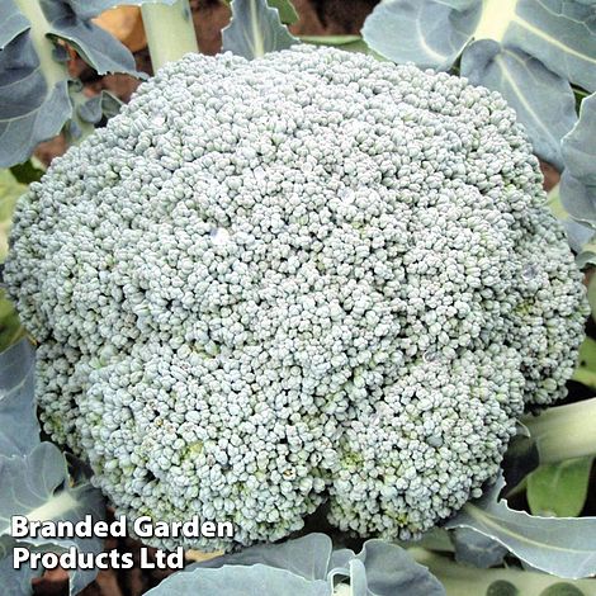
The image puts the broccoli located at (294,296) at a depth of 397 mm.
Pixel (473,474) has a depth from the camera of 417 mm.
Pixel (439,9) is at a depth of 486 mm.
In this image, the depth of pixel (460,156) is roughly 419 mm.
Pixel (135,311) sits 406 mm from the camera.
